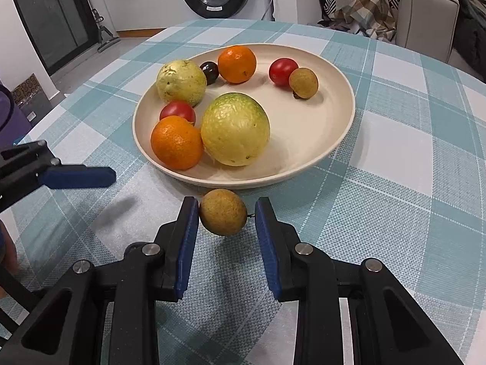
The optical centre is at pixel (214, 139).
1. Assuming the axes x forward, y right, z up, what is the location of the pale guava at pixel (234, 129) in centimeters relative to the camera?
(14.4, 0.5, 1.1)
